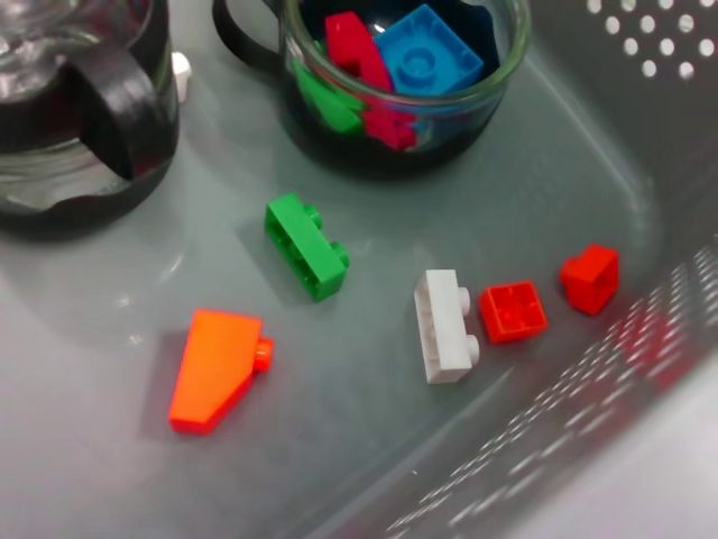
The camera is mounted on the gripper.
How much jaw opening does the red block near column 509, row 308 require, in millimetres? 17 millimetres, roughly.
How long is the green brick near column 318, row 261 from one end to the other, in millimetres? That's around 32 millimetres.
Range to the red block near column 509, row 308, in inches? Around 7.9 inches.
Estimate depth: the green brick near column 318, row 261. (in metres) 0.192 metres, roughly.
